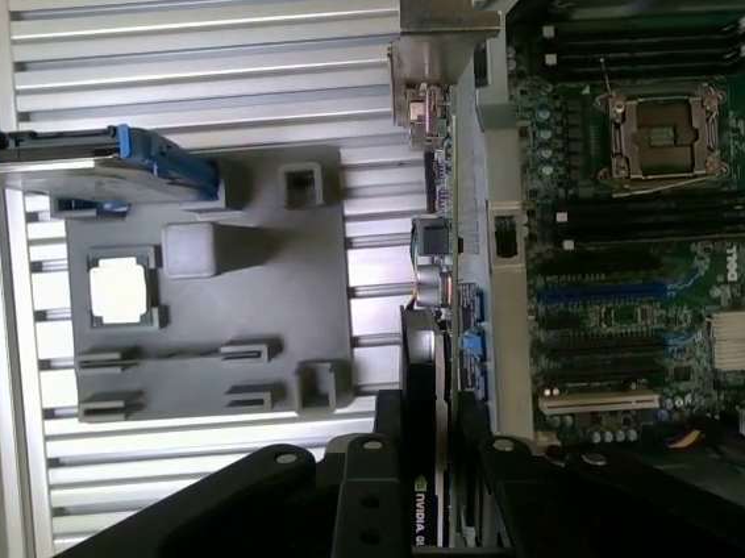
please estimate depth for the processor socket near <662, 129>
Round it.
39 centimeters

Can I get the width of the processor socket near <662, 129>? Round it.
8 centimeters

